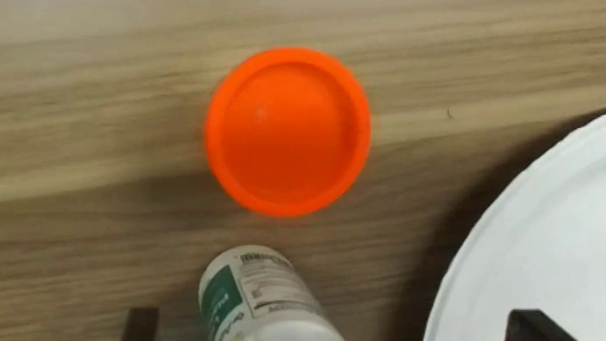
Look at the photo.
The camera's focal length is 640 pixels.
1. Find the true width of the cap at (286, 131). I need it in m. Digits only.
0.050
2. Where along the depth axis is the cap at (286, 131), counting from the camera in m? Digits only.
0.196
